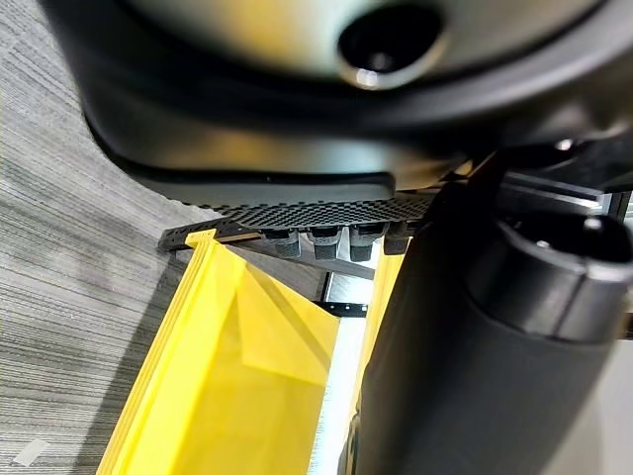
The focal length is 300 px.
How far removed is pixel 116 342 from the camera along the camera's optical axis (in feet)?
2.02

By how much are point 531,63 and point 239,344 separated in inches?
25.68

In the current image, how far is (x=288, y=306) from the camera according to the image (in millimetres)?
722

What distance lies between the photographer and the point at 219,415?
580 millimetres

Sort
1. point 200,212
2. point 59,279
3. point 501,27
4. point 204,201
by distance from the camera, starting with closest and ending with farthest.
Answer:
point 501,27, point 204,201, point 59,279, point 200,212

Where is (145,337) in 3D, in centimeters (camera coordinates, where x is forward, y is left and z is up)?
(66.4, 40.8, -19.4)

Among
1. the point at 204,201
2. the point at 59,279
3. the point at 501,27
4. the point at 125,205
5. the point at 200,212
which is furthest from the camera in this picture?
the point at 200,212

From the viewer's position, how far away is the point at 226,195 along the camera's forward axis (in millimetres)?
69

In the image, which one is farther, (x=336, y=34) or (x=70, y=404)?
(x=70, y=404)

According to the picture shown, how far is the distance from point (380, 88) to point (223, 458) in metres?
0.73

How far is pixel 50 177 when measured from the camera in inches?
20.79

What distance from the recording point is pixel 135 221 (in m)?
0.65

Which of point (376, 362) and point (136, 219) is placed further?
point (136, 219)

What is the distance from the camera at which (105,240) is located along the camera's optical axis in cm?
59.9

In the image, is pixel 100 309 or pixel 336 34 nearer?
pixel 336 34

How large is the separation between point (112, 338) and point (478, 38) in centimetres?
76.6

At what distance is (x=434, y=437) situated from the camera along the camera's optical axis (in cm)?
6.3

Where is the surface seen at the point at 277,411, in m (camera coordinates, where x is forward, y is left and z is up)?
(0.700, 0.124, -0.374)

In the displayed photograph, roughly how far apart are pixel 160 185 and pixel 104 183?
0.68 metres

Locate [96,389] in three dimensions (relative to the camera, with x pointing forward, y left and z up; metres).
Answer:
(0.588, 0.460, -0.273)

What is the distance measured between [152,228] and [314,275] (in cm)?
56.1

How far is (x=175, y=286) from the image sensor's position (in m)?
0.71

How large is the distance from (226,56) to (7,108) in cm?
70.5
